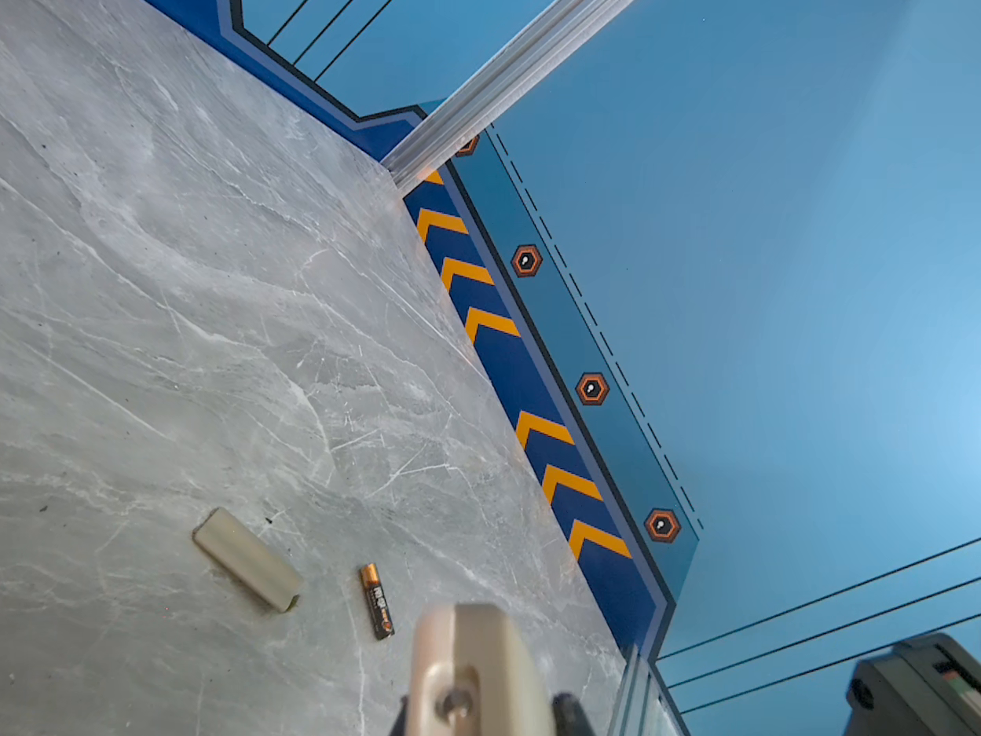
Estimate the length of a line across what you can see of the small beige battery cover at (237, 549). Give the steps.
Physical span ≈ 5.9 cm
Opposite edges: (204, 521), (297, 599)
Span in the image = √((297 − 204)² + (599 − 521)²) = 121 px
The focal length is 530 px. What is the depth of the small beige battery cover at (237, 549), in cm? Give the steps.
Depth = focal length × physical span / span in the image = 530 × 5.9 / 121 = 25.8 cm
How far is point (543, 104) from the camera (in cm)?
73.7
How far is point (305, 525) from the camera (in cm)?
31.5
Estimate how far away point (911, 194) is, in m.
0.590
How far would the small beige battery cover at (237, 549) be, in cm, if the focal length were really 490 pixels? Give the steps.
Depth = focal length × physical span / span in the image = 490 × 5.9 / 121 = 23.9 cm
